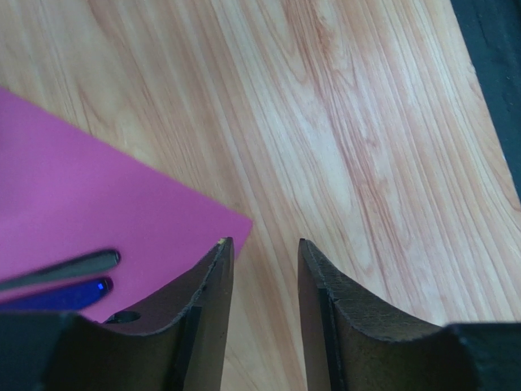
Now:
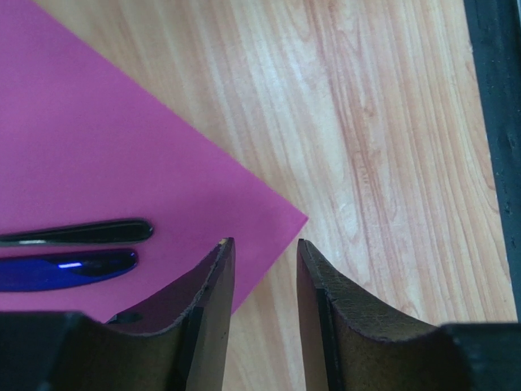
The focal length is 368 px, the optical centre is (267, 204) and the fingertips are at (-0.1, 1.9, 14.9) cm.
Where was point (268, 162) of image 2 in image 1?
[276, 198]
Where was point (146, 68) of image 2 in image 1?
[164, 123]
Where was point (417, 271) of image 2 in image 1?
[440, 302]
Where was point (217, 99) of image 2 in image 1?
[226, 144]
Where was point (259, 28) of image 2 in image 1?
[259, 77]
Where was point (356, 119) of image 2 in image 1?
[359, 150]
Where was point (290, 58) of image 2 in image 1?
[289, 100]
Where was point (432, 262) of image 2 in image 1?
[457, 292]
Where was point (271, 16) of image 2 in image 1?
[270, 65]
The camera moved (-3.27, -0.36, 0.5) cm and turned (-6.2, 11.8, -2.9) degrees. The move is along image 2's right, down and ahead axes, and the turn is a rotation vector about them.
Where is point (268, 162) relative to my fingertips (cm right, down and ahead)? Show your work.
In image 1: (276, 198)
Lens distortion: small
Without the rotation = (276, 198) rotated by (6.2, -11.8, 2.9) degrees = (201, 156)
Shift in x = 201 - 268 = -67 px
Pixels from centre = 201 - 267 = -66 px
Depth = (focal length * move right - pixels from centre * move ahead) / shift = (368 * (-3.27) - (-66) * 0.5) / (-67) = (-1203.36 - (-33)) / (-67) = -1170.36 / (-67) = 17.5 cm
Right of the camera = (x - centre x) * depth / focal length = (268 - 267) * 17.5 / 368 = 0.0 cm
Down from the camera = (y - centre y) * depth / focal length = (162 - 204) * 17.5 / 368 = -2.0 cm
Offset = (right, down, depth) - fingertips = (0.0, -2.0, 17.5) - (-0.1, 1.9, 14.9) = (0.1, -3.9, 2.6) cm
Is that point where the fingertips would close? no
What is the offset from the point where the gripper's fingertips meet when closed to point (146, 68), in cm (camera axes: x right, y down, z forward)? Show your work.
In image 1: (164, 123)
Lens distortion: small
Without the rotation = (164, 123) rotated by (6.2, -11.8, 2.9) degrees = (77, 63)
Shift in x = 77 - 146 = -69 px
Pixels from centre = 77 - 267 = -190 px
Depth = (focal length * move right - pixels from centre * move ahead) / shift = (368 * (-3.27) - (-190) * 0.5) / (-69) = (-1203.36 - (-95)) / (-69) = -1108.36 / (-69) = 16.1 cm
Right of the camera = (x - centre x) * depth / focal length = (146 - 267) * 16.1 / 368 = -5.3 cm
Down from the camera = (y - centre y) * depth / focal length = (68 - 204) * 16.1 / 368 = -6.0 cm
Offset = (right, down, depth) - fingertips = (-5.3, -6.0, 16.1) - (-0.1, 1.9, 14.9) = (-5.2, -7.9, 1.2) cm
Is that point where the fingertips would close? no
